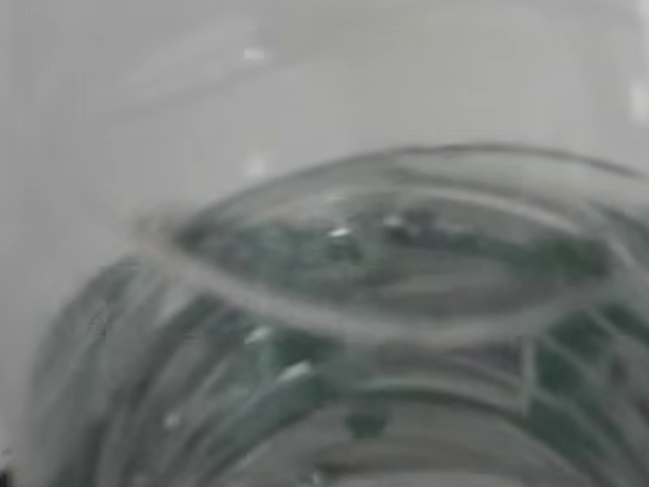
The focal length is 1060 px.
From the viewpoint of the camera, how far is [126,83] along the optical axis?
27.2 centimetres

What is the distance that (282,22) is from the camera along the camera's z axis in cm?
29.2

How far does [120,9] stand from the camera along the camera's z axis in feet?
0.975

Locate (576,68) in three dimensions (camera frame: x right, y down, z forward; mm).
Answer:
(67, -46, 277)

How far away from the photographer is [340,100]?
26.5cm

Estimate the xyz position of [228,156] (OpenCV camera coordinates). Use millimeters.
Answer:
(-23, -20, 249)

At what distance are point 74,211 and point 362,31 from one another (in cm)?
9.8

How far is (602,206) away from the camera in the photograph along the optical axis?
0.769 ft

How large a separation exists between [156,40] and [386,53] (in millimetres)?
62

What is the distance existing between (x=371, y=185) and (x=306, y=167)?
1.8 centimetres

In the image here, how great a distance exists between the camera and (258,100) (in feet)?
0.871

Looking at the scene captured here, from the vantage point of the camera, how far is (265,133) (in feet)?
0.840

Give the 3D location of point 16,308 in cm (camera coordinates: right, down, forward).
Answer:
(-6.2, 1.3, 22.1)

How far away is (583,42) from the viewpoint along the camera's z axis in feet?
0.940

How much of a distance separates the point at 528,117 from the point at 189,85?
86 mm

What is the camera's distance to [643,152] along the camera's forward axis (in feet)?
0.823
